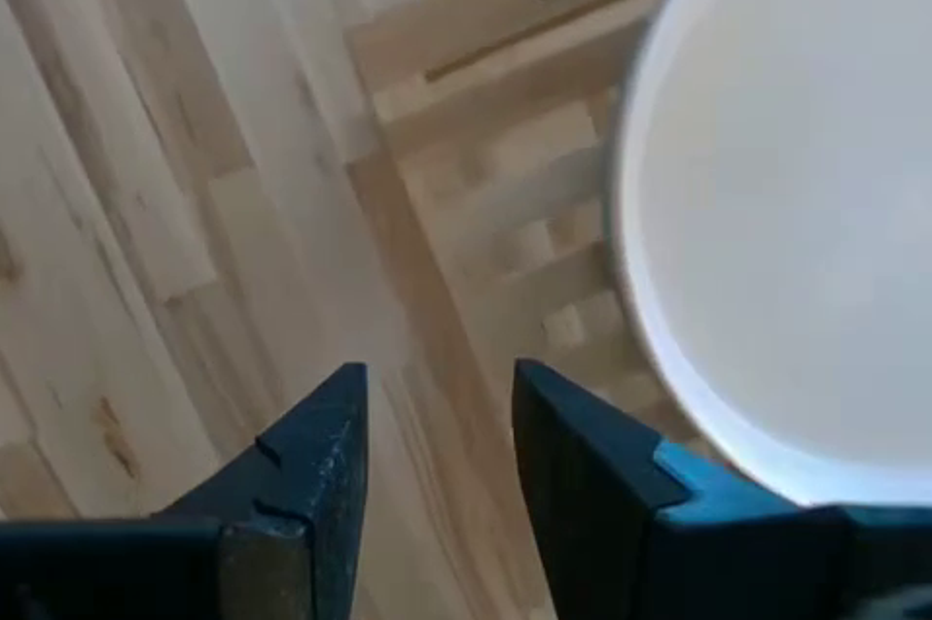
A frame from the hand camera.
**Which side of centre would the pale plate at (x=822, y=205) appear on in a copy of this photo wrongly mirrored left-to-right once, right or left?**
Left

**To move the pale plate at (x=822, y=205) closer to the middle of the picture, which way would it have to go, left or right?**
Left

